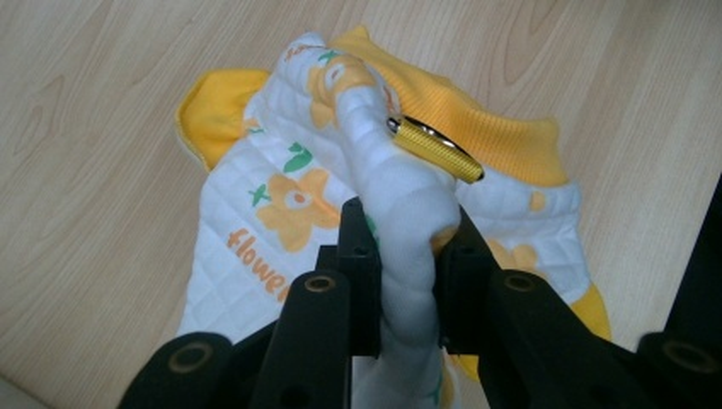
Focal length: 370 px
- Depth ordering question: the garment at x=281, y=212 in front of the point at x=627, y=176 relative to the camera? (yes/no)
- yes
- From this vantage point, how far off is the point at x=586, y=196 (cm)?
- ~21.8 centimetres
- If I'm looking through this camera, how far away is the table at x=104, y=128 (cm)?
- ~24.3 centimetres
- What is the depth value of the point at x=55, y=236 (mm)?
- ~234 millimetres
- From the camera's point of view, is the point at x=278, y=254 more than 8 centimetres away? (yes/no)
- yes
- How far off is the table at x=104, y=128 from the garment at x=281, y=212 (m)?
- ~0.205 metres
